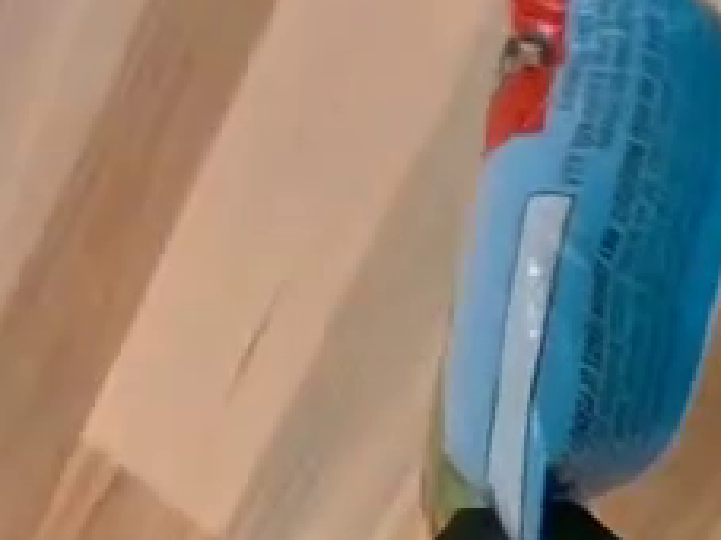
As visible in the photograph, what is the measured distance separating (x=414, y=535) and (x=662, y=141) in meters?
0.143

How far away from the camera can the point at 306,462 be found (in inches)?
9.28

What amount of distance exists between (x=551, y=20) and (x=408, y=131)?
11.8 cm

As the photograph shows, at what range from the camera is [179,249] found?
0.246 meters

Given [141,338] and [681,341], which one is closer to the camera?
[681,341]

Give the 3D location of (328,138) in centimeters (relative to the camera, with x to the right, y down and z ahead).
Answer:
(-0.6, -2.8, 22.9)

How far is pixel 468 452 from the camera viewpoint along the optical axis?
0.329 ft

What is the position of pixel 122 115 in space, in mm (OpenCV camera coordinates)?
(-55, -35, 250)

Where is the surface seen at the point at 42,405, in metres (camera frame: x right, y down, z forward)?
(-0.080, 0.035, 0.264)

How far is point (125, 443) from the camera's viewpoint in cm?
25.5

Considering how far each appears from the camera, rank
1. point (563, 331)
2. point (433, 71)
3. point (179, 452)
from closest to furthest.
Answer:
point (563, 331) → point (433, 71) → point (179, 452)

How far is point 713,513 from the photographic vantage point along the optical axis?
7.88 inches

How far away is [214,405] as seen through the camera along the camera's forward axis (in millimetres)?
244

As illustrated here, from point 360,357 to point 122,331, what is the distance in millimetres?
63

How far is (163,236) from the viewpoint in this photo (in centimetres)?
24.7

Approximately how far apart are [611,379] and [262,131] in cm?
14.9

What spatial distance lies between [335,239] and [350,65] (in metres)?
0.037

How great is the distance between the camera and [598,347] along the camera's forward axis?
10.0 centimetres

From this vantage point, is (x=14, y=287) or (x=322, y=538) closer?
(x=322, y=538)

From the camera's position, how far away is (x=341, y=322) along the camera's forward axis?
230 mm

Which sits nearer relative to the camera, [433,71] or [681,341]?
[681,341]

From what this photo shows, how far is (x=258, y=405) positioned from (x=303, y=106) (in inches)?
2.69

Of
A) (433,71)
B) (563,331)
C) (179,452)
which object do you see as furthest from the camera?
(179,452)
